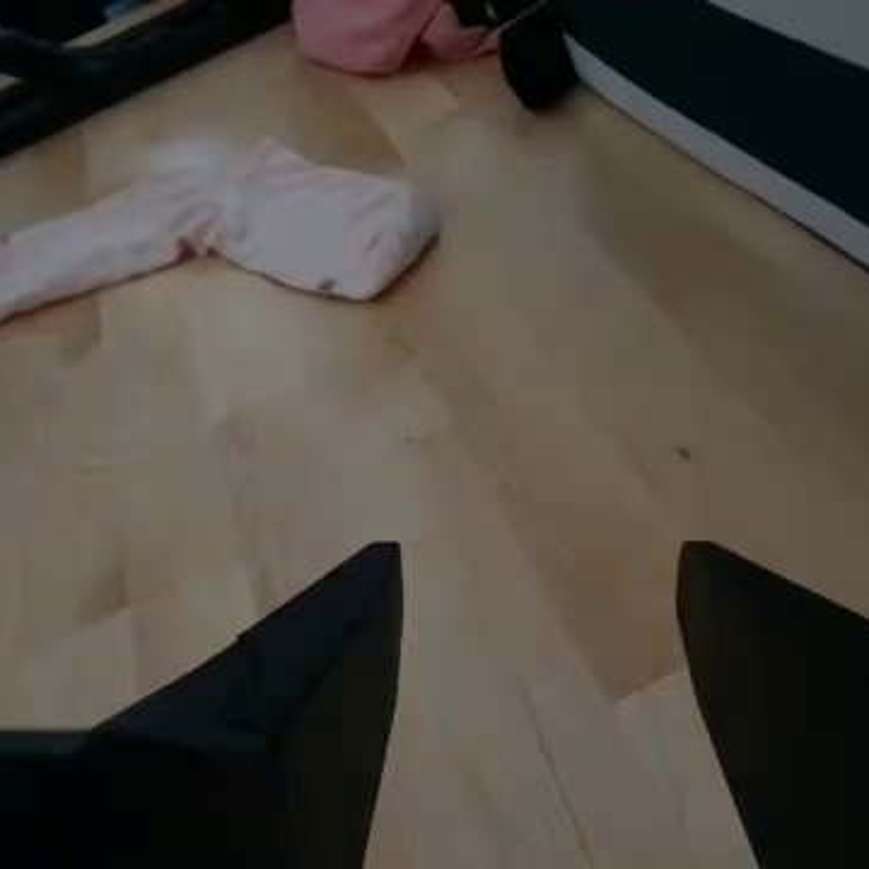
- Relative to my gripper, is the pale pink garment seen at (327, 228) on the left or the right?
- It's left for the pale pink garment seen at (327, 228).
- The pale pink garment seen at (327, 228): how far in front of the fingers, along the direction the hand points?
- 28.9 centimetres from the fingertips.
